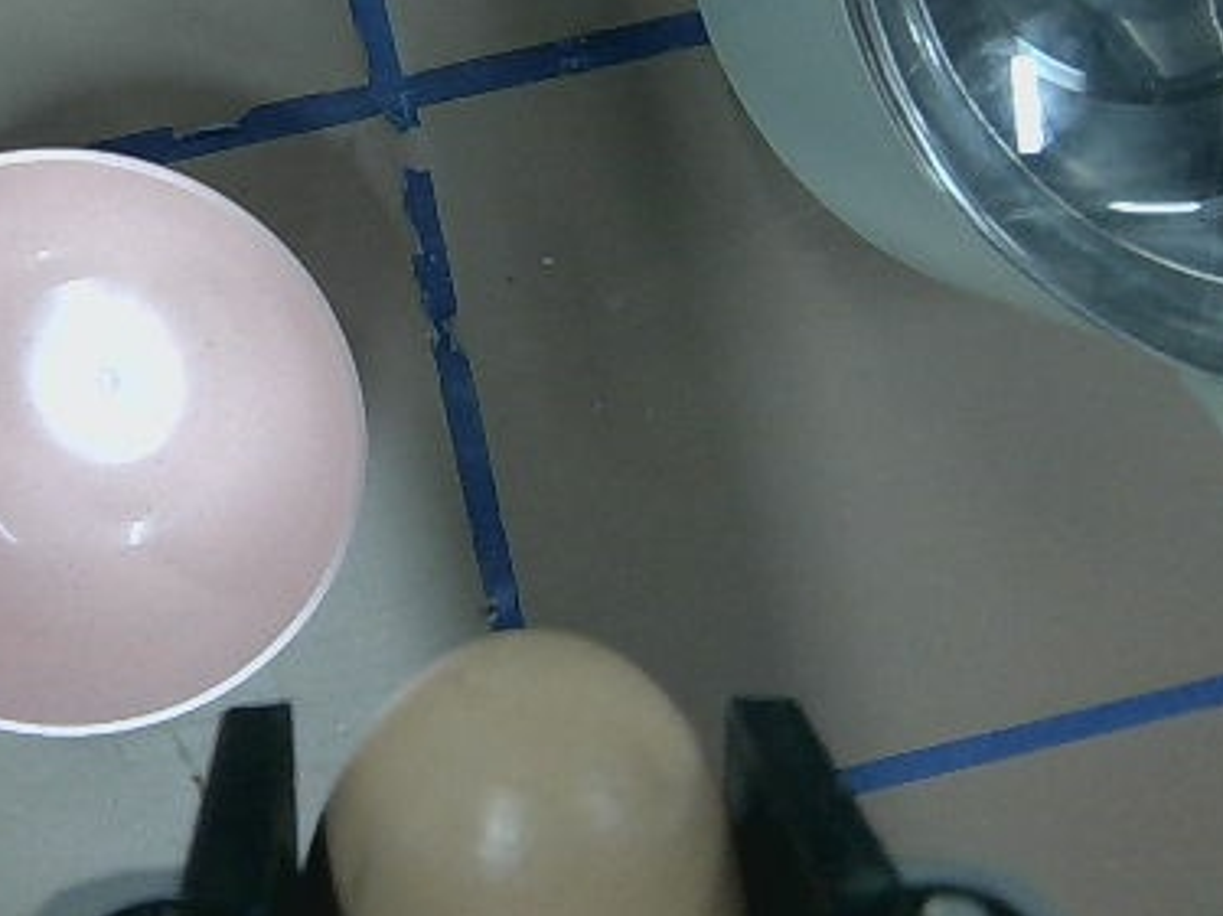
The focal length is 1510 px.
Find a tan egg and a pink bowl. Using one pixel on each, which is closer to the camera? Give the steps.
Tan egg: at (523, 823), depth: about 13.7 cm
Pink bowl: at (60, 422), depth: about 42.7 cm
Compare the depths: 13.7 < 42.7
Closer to the camera: tan egg
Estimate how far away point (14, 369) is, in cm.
42.4
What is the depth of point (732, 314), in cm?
44.1
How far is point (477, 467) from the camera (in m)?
0.446
